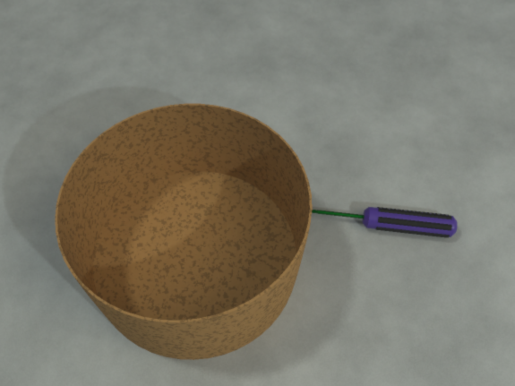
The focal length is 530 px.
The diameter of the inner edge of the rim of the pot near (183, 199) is 16.4cm.
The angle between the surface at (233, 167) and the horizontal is 87 deg.
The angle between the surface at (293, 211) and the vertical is 3 deg.
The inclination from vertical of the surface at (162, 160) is 3 deg.
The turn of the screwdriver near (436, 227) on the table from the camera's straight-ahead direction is 84 deg.
